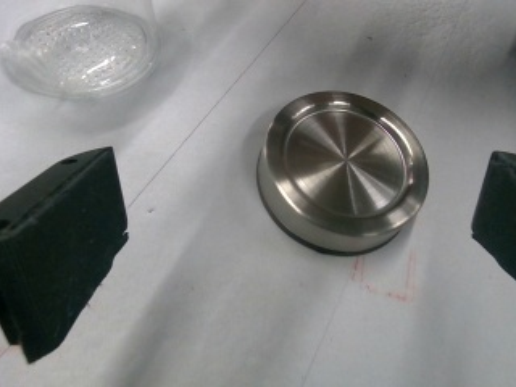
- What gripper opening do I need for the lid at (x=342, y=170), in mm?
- roughly 70 millimetres
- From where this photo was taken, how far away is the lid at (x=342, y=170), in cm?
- Estimated at 14.5 centimetres.
